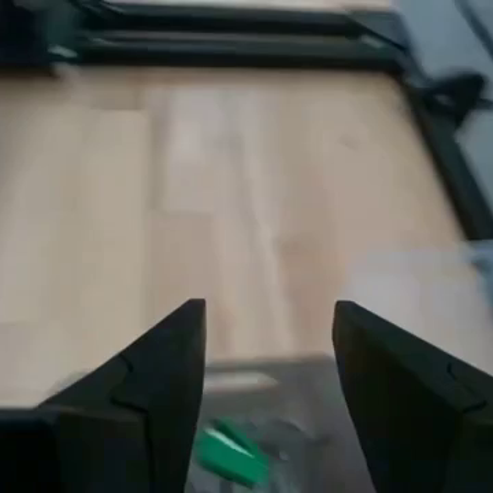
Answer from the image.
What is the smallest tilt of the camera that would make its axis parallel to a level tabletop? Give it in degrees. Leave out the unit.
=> 57
